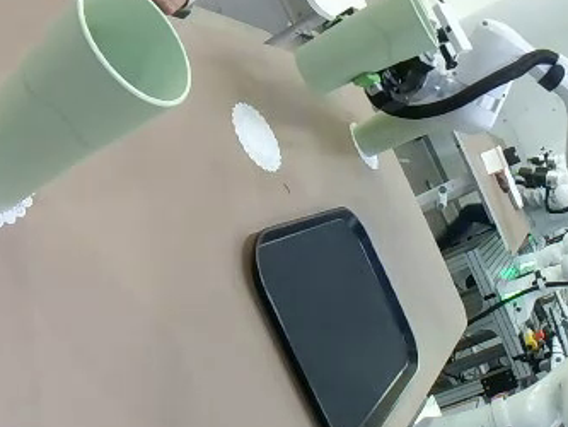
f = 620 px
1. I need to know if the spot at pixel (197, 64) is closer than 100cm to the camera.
yes
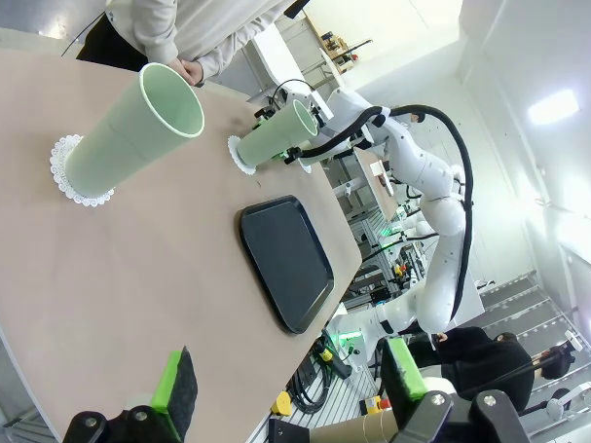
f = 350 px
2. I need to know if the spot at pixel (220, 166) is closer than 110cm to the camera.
yes
